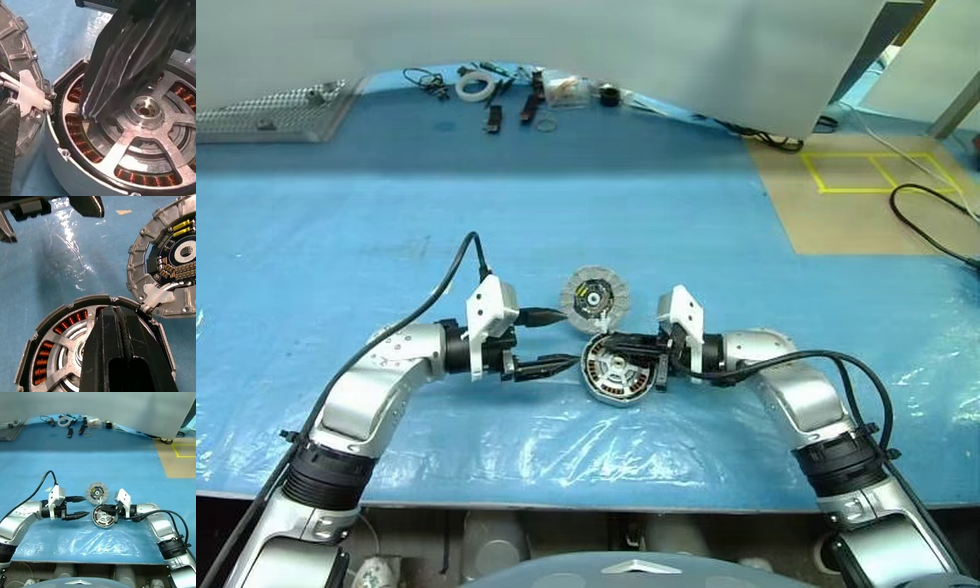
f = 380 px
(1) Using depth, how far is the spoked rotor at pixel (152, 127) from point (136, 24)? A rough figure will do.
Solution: Close to 5 centimetres.
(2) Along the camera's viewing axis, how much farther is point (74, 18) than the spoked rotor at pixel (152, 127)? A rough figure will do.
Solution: Roughly 12 centimetres farther from the camera.
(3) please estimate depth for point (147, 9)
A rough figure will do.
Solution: I'd say 18 centimetres.
